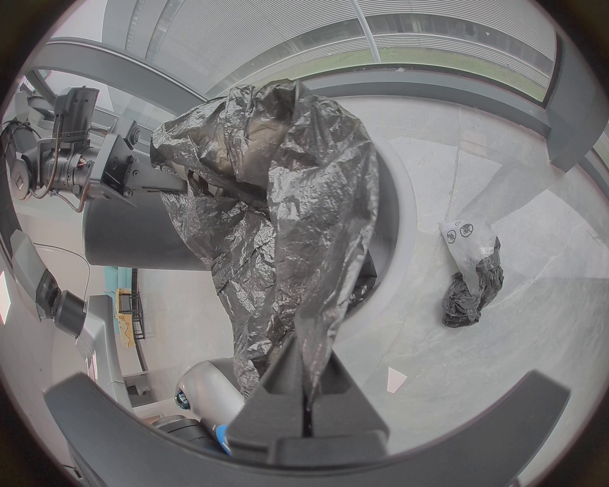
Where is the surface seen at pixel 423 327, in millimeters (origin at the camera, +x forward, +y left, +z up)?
(254, -231, -160)

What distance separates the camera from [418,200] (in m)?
0.289

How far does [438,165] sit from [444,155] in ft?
0.104

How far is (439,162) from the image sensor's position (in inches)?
10.51

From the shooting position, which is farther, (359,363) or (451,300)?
(359,363)

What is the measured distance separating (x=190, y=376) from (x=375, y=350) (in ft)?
1.255

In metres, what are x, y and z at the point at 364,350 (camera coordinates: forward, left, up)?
(0.306, -0.130, -0.227)

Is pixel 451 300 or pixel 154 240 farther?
pixel 154 240

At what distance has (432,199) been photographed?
0.273 meters

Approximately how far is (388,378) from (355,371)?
0.075m

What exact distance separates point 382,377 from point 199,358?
856mm

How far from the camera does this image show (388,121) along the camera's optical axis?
0.332 metres

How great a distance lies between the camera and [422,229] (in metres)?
0.279

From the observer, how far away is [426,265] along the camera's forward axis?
268 millimetres

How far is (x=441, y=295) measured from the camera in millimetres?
245

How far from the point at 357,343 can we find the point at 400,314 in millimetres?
112

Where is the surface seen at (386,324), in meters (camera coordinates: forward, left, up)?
(0.293, -0.167, -0.161)

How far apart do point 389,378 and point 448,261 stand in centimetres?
27.0

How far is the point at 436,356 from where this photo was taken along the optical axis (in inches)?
9.00

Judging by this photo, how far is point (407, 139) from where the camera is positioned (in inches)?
12.11
